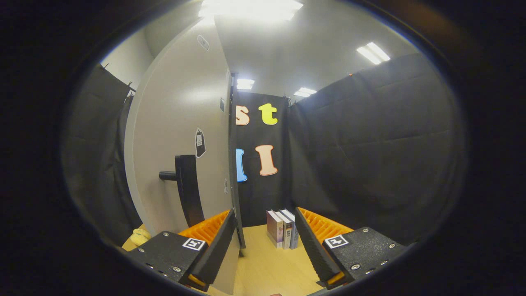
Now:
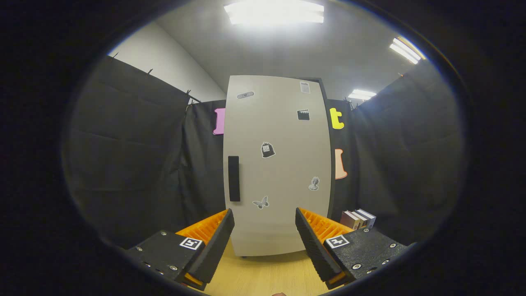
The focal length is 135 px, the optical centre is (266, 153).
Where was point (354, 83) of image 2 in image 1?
[300, 80]
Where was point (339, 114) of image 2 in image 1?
[274, 110]
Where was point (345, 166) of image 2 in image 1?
[275, 162]
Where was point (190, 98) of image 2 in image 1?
[130, 89]
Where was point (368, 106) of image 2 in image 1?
[305, 103]
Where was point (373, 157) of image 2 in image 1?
[305, 154]
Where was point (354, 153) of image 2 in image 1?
[287, 150]
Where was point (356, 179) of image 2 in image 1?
[289, 176]
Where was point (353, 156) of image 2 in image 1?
[284, 153]
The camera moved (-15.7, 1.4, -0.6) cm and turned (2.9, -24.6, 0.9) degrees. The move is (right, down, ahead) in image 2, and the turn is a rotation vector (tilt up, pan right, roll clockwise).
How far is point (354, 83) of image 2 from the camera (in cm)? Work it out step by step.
In image 1: (300, 80)
Lens distortion: too large to triangulate
Estimated depth ≈ 212.7 cm
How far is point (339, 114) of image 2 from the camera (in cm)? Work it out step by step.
In image 1: (274, 110)
Lens distortion: too large to triangulate
Estimated depth ≈ 132.2 cm
